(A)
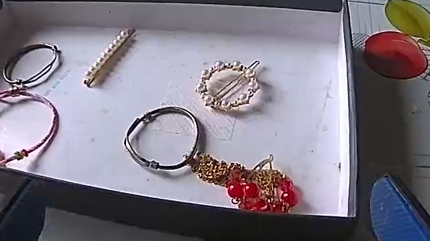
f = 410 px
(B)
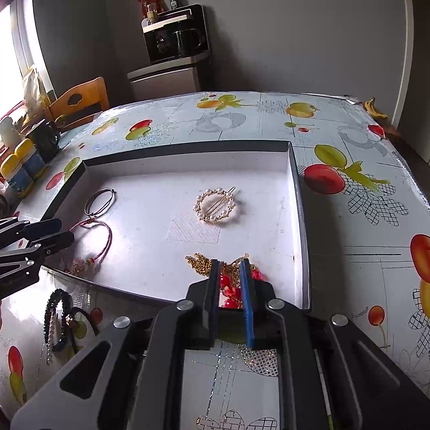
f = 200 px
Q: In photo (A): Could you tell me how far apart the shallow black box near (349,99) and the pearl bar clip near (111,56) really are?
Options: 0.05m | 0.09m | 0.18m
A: 0.18m
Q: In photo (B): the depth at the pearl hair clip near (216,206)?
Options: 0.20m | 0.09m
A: 0.20m
